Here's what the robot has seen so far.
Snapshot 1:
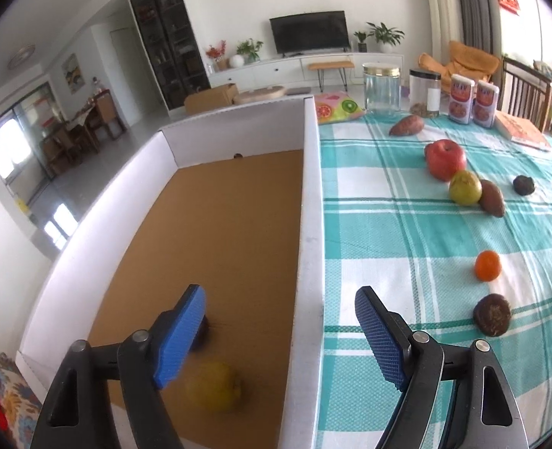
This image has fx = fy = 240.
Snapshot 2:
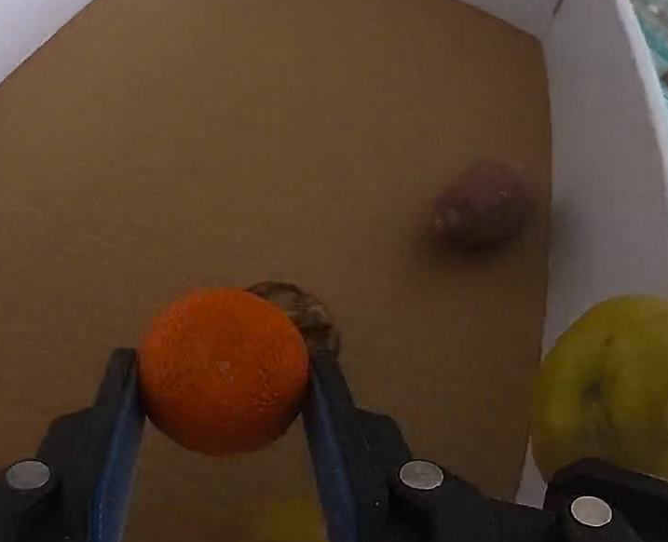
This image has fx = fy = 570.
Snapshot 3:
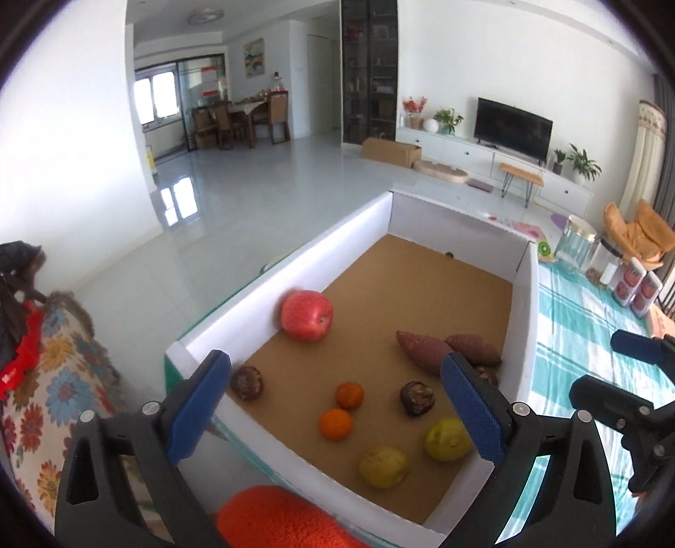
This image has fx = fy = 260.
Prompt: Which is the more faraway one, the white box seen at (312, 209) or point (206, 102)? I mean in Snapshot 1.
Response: point (206, 102)

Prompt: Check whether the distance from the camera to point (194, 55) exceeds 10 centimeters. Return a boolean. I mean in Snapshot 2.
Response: true

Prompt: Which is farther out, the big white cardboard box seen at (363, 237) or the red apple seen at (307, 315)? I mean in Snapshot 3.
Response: the big white cardboard box

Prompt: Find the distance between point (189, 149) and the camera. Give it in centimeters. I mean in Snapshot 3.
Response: 400.3 centimeters

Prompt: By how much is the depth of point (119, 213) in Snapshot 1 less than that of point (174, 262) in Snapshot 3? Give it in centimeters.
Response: 110.1 centimeters

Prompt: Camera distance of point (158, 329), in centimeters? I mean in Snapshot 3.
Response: 102.0 centimeters

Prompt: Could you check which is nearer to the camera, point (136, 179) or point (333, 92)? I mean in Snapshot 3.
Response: point (136, 179)

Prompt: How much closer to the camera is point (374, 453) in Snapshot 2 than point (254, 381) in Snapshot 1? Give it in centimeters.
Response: 8.2 centimeters

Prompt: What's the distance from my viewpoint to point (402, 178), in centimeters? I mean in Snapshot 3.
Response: 233.4 centimeters

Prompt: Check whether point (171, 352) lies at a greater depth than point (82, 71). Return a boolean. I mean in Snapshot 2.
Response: false

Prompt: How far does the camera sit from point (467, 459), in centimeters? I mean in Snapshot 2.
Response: 21.9 centimeters

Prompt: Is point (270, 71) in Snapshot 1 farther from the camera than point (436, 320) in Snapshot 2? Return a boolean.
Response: true

